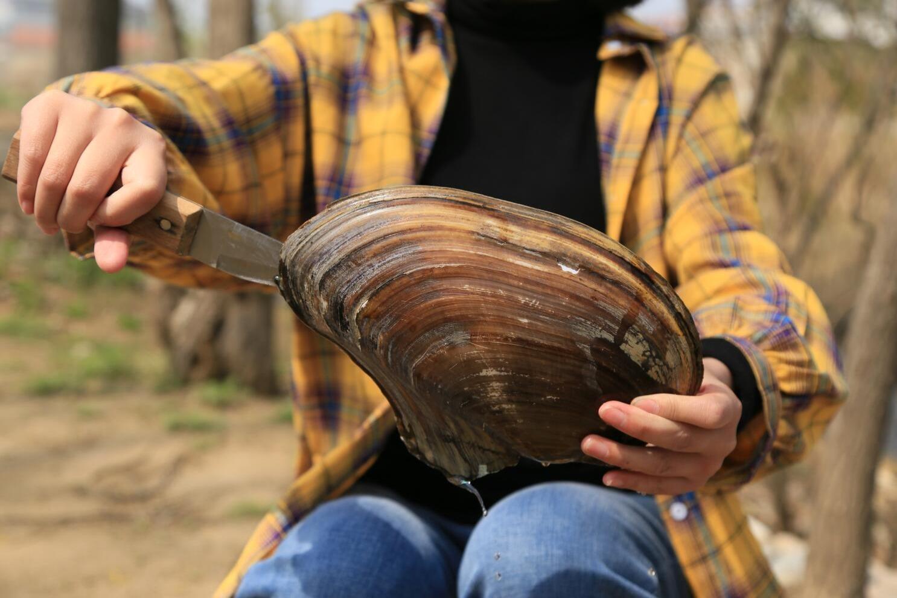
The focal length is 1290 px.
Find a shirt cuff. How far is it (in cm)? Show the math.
Position in the image: (738, 376)
Opposite edges: (717, 337), (756, 415)
Apparent size = sqrt((756 - 717)^2 + (415 - 337)^2) = 87 px
Actual size ≈ 5.4 cm
Distance from the camera = focal length * actual size / apparent size = 1290 * 5.4 / 87 = 80.1 cm
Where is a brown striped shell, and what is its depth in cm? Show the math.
Position in the image: (489, 322)
Opposite edges: (280, 258), (697, 387)
Apparent size = sqrt((697 - 280)^2 + (387 - 258)^2) = 436 px
Actual size ≈ 24.0 cm
Distance from the camera = focal length * actual size / apparent size = 1290 * 24.0 / 436 = 71.0 cm
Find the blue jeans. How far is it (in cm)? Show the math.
Position in the image: (477, 554)
Opposite edges: (247, 572), (667, 543)
Apparent size = sqrt((667 - 247)^2 + (572 - 543)^2) = 421 px
Actual size ≈ 27.3 cm
Distance from the camera = focal length * actual size / apparent size = 1290 * 27.3 / 421 = 83.7 cm
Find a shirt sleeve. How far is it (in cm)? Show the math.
Position in the image: (745, 279)
Opposite edges: (687, 49), (795, 459)
Apparent size = sqrt((795 - 687)^2 + (459 - 49)^2) = 424 px
Actual size ≈ 29.2 cm
Distance from the camera = focal length * actual size / apparent size = 1290 * 29.2 / 424 = 88.8 cm
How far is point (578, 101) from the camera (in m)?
1.000
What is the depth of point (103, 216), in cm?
72.8
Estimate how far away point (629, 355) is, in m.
0.705
